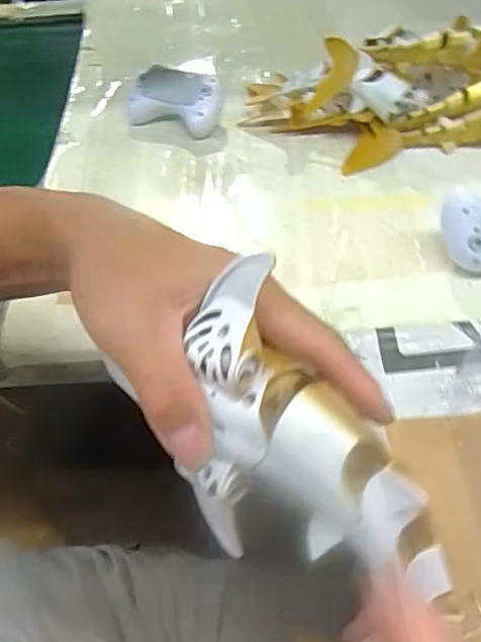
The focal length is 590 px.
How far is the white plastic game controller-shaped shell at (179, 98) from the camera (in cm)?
67.6
